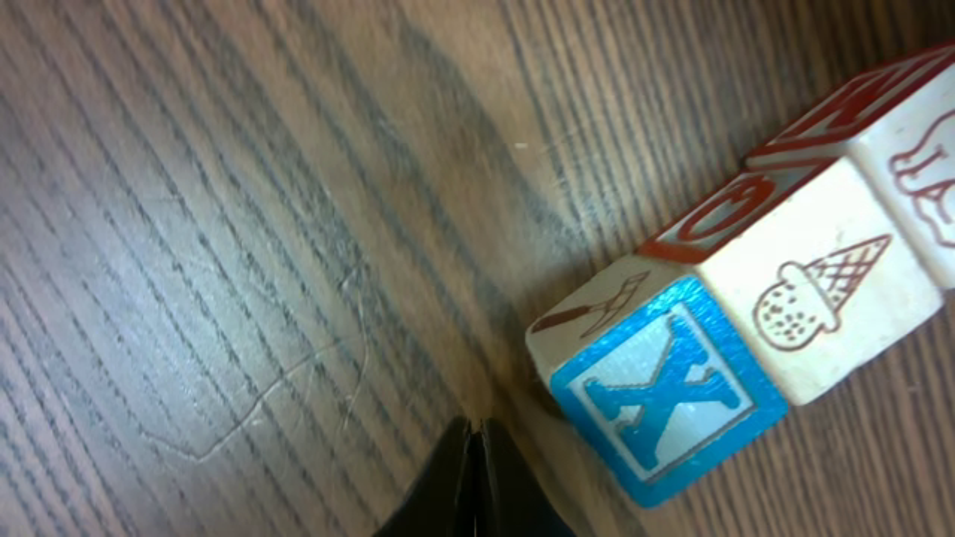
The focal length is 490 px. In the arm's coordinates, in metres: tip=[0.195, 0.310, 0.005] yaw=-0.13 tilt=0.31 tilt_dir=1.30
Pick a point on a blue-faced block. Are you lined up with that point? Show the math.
Blue-faced block: pixel (664, 393)
Where the gripper would land: (469, 412)
Gap right in the picture ≈ 0.030 m
Gap up in the picture ≈ 0.016 m
Picture right, in the arm's axes = (cos(yaw), sin(yaw)) = (cos(-0.13), sin(-0.13)) = (0.992, -0.130)
Picture up, in the arm's axes = (-sin(yaw), cos(yaw)) = (0.130, 0.992)
Move = gap right × picture right + gap up × picture up = 0.030 × (0.992, -0.130) + 0.016 × (0.130, 0.992) = (0.032, 0.012) m
Target = tip + move = (0.195, 0.310) + (0.032, 0.012) = (0.227, 0.322) m
Length of the move = √(0.032² + 0.012²) = 0.034 m
Lined up (within 0.02 m)? 0.034 ≥ 0.02, so no
